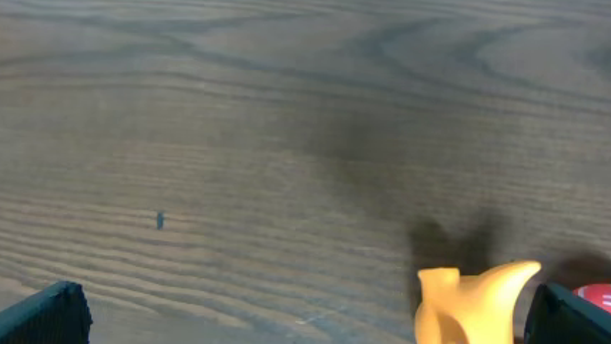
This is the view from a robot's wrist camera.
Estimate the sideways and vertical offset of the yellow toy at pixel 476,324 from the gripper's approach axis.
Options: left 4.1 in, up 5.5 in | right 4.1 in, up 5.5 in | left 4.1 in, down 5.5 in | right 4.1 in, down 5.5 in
right 4.1 in, down 5.5 in
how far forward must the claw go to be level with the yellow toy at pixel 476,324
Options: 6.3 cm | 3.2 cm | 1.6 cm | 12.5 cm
12.5 cm
